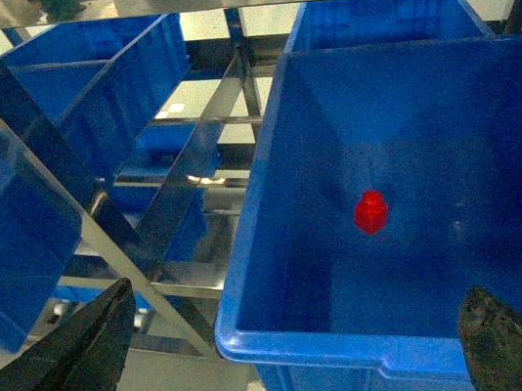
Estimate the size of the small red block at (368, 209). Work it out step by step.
Actual span ≈ 5.1 cm
Endpoints: (357, 202), (387, 221)
Span in pixels = √((387 − 357)² + (221 − 202)²) = 36 px
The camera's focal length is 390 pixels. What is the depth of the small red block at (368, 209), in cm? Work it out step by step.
Distance from the camera = focal length × actual span ÷ span in pixels = 390 × 5.1 ÷ 36 = 55.2 cm
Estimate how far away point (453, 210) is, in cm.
55.2
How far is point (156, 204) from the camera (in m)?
0.585
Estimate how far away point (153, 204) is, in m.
0.581
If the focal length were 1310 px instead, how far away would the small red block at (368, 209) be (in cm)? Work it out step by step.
Distance from the camera = focal length × actual span ÷ span in pixels = 1310 × 5.1 ÷ 36 = 185.6 cm
